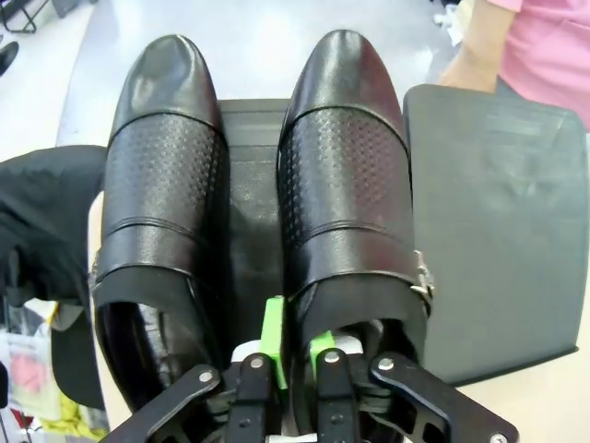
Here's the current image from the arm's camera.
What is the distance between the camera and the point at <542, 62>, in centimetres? 34.8 cm
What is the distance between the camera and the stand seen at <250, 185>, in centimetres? 22.7 cm
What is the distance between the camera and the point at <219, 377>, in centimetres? 9.8 cm
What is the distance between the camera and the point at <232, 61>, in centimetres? 141.1 cm
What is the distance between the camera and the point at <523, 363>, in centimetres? 24.9 cm
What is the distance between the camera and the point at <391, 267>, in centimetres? 12.8 cm
